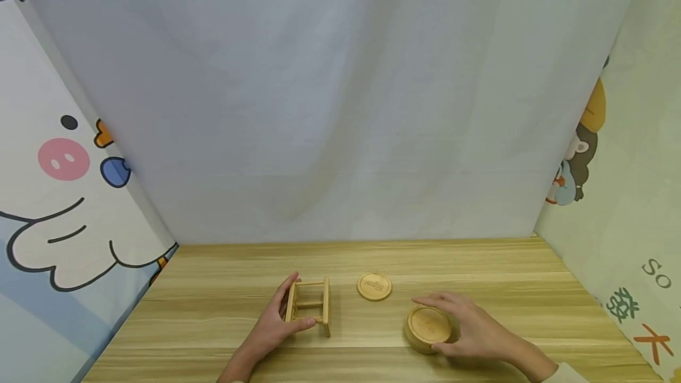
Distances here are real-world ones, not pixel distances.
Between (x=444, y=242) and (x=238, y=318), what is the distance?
0.54m

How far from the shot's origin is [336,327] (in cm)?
55.3

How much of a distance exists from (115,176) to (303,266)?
0.49 m

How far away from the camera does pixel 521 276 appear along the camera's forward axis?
63.3 centimetres

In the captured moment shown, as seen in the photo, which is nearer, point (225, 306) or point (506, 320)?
point (506, 320)

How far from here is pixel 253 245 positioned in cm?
76.8

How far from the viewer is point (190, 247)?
77.3 cm

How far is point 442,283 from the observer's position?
62.6 centimetres

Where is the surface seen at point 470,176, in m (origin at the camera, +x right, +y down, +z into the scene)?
(0.306, -0.045, 0.663)

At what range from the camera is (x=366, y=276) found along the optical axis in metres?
0.64

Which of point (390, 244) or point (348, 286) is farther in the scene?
point (390, 244)

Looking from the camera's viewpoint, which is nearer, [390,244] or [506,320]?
[506,320]

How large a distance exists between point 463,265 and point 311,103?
551 mm

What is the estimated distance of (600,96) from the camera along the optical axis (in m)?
0.53

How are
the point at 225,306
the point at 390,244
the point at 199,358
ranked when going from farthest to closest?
the point at 390,244, the point at 225,306, the point at 199,358

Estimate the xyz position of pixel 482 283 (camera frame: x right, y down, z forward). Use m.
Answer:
(0.314, 0.231, 0.621)

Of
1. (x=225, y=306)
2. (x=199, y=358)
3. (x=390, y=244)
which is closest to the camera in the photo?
(x=199, y=358)

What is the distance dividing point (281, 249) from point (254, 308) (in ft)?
0.60

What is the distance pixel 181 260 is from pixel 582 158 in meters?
1.00

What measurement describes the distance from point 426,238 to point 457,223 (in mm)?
94

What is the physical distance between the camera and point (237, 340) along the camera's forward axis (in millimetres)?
544

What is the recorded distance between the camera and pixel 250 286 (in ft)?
2.14

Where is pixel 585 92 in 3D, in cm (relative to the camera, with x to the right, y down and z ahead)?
(47.9, -22.2, 54.0)
